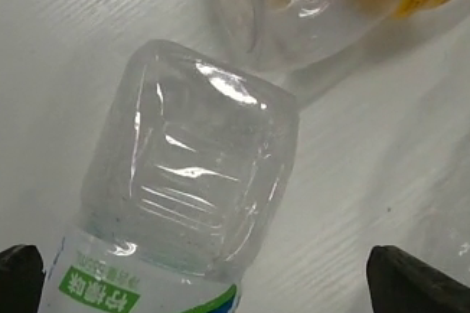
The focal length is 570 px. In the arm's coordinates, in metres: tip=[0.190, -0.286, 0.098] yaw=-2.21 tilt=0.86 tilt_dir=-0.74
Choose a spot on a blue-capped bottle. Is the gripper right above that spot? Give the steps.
Blue-capped bottle: at (193, 162)
Where the gripper would land: (196, 244)
Offset right in the picture ≈ 0.000 m
Offset up in the picture ≈ 0.026 m
Picture right, in the arm's axes = (cos(yaw), sin(yaw)) = (cos(-2.21), sin(-2.21)) = (-0.597, -0.803)
Picture up, in the arm's axes = (-sin(yaw), cos(yaw)) = (0.803, -0.597)
Move = offset right × picture right + offset up × picture up = 0.000 × (-0.597, -0.803) + 0.026 × (0.803, -0.597) = (0.021, -0.016) m
Target = tip + move = (0.190, -0.286) + (0.021, -0.016) = (0.211, -0.302) m
Length of the move = √(0.021² + (-0.016)²) = 0.026 m
Lined up (within 0.02 m)? 0.026 ≥ 0.02, so no
